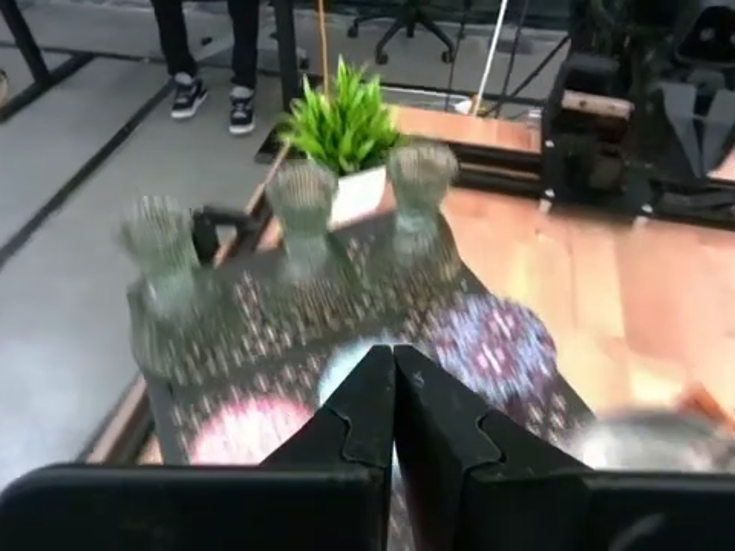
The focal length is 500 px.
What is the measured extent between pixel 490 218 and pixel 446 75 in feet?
7.496

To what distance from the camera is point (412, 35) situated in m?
2.927

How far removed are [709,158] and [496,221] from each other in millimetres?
259

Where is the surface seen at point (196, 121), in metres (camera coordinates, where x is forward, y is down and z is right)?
(2.238, -0.707, -0.786)

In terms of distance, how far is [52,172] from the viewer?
1.958 meters

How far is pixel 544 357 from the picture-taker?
0.811 ft

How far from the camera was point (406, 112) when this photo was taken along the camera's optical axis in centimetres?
73.5

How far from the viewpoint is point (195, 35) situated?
2619 millimetres

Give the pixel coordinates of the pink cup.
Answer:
[250, 429]

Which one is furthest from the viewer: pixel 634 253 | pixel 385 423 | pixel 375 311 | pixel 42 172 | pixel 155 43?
pixel 155 43

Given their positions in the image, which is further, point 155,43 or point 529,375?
point 155,43

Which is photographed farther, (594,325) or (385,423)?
(594,325)

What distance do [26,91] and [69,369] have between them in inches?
68.95

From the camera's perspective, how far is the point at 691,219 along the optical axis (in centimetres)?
58.2

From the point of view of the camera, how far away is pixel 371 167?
1.698 ft

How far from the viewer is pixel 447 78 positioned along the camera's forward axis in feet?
8.551

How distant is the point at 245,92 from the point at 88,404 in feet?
4.697

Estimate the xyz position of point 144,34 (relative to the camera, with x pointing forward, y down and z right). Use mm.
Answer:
(2865, -1430, -1323)
